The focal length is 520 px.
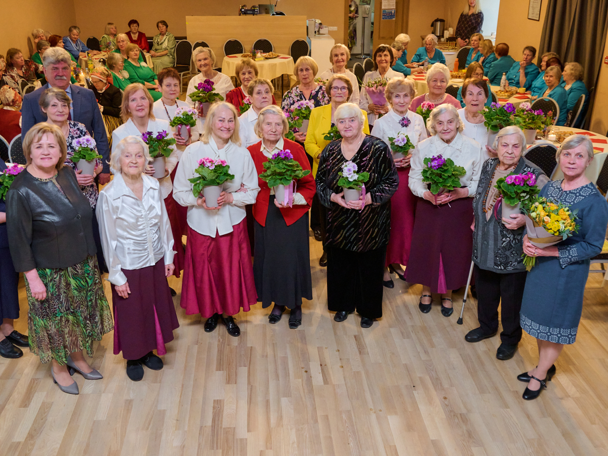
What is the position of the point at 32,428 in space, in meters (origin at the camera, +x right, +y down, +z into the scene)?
(-1.62, 1.20, 3.08)

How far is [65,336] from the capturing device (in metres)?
3.22

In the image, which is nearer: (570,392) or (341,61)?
(570,392)

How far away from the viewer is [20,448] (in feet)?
9.65

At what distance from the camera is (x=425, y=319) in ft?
14.0

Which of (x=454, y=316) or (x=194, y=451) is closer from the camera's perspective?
(x=194, y=451)

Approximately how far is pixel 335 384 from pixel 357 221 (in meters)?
1.12

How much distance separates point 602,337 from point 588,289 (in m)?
0.80

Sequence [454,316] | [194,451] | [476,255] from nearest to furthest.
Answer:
[194,451]
[476,255]
[454,316]

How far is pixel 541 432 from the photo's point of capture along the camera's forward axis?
10.1 ft

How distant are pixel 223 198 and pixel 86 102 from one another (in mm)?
1740

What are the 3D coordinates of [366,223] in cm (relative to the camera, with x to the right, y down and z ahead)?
(44, -3, 371)

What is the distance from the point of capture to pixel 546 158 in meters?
4.61

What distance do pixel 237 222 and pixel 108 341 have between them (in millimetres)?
1370

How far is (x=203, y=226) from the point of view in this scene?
3643 mm

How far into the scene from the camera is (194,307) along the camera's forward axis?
3916 mm

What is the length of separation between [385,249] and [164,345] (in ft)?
5.77

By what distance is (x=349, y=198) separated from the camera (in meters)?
3.55

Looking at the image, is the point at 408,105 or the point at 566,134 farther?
the point at 566,134

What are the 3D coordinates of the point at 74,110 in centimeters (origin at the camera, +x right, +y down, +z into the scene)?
(-188, -96, 425)

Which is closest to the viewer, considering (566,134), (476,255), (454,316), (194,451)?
(194,451)

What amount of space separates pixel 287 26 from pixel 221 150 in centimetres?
985

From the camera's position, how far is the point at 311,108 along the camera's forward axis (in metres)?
4.96
